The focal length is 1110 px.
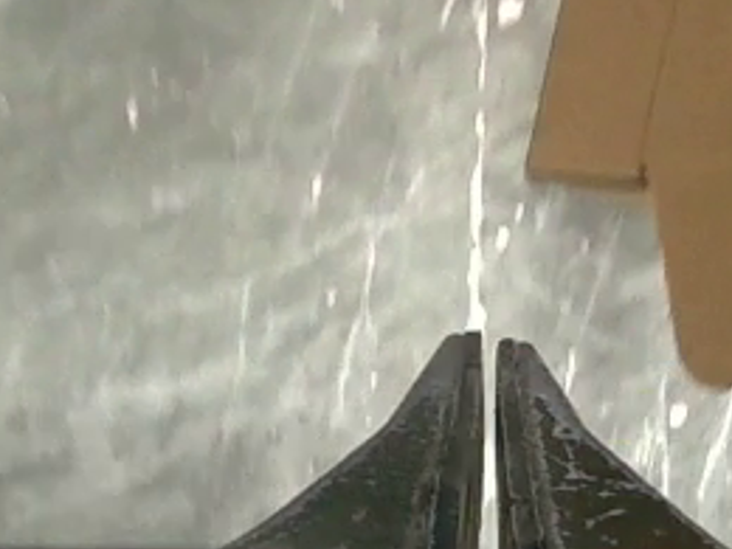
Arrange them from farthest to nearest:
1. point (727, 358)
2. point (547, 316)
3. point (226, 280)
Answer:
1. point (547, 316)
2. point (226, 280)
3. point (727, 358)

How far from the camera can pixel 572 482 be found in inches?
3.66

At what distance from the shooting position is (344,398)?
0.272 meters

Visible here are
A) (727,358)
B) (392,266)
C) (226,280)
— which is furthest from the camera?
(392,266)

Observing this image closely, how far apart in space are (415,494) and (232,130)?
162mm

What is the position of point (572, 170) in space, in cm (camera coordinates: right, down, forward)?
(5.4, -2.7, 28.1)

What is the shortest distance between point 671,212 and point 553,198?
0.195 ft

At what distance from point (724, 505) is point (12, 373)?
24.1 centimetres

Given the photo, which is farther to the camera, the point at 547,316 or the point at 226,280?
the point at 547,316

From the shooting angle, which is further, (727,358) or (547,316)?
(547,316)

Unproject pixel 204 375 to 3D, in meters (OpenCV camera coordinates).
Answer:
(-0.035, 0.022, 0.250)

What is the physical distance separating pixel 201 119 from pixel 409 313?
0.242ft

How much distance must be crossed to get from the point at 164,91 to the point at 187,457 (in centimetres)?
8.0

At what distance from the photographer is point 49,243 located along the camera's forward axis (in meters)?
0.228

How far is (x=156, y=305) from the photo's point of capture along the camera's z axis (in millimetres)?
242

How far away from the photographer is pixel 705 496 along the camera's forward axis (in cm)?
35.7

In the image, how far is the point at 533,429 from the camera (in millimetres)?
109

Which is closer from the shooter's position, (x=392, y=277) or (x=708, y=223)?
(x=708, y=223)

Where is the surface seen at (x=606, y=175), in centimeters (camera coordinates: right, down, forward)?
(6.0, -2.4, 26.9)

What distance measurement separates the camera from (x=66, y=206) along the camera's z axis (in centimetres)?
22.8

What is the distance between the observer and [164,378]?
24.5cm

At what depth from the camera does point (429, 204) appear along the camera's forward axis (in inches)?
10.94

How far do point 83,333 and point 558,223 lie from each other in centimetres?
13.4
